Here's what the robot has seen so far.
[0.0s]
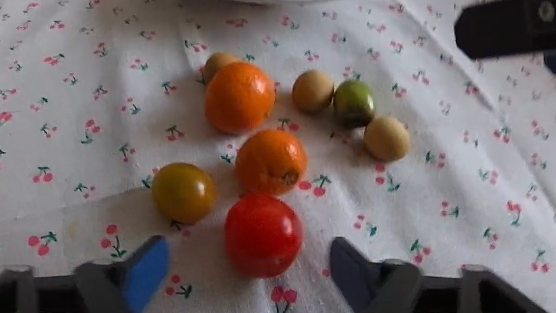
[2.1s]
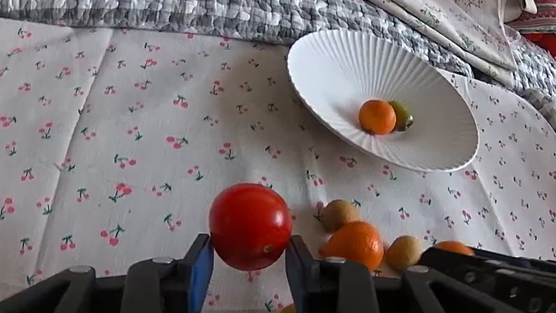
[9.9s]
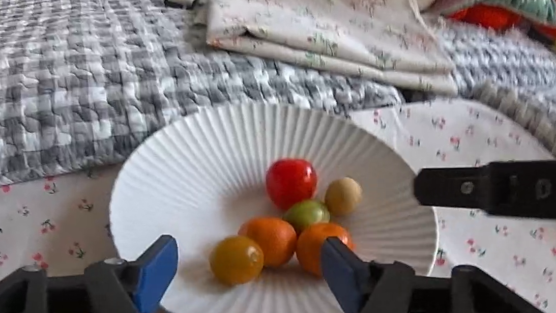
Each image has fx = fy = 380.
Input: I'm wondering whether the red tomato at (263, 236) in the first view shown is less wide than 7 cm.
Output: yes
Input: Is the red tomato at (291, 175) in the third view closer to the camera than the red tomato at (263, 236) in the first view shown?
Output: no
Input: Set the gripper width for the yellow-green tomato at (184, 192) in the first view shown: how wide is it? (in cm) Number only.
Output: 3.1
